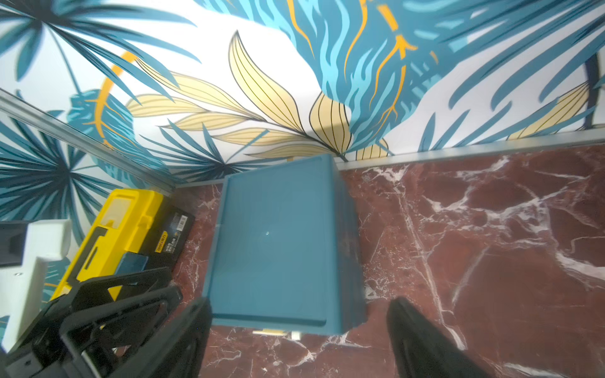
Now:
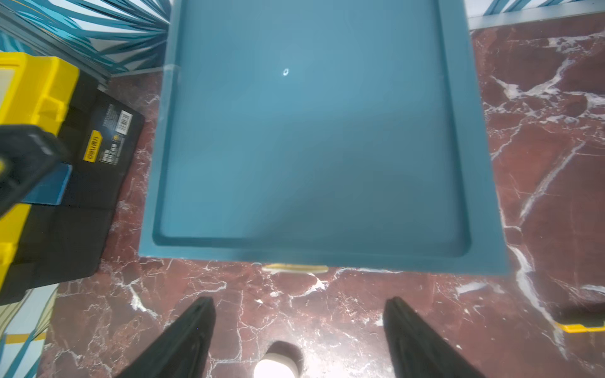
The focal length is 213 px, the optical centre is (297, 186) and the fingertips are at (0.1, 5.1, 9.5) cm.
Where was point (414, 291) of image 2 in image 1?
[380, 364]
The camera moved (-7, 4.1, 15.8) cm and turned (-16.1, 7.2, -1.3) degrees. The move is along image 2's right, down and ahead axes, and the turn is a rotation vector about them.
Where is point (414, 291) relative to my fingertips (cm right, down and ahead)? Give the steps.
In image 1: (380, 364)
Lens distortion: small
Corrected for the turn = (380, 364) rotated by (16.1, -7.2, 1.3) degrees = (337, 277)
Parallax in x = 337 - 414 = -77 px
Pixels from centre = 337 - 297 = 40 px
Depth = (focal length * move right - pixels from centre * move ahead) / parallax = (213 * (-7) - 40 * 15.8) / (-77) = (-1491 - 632) / (-77) = -2123 / (-77) = 27.6 cm
Right of the camera ≈ 15.3 cm
Down from the camera ≈ 12.7 cm
Offset = (right, down, depth) - fingertips = (15.3, 12.7, 27.6) - (0.1, 5.1, 9.5) = (15.2, 7.6, 18.1) cm
Would closing now pinch that exact spot? no
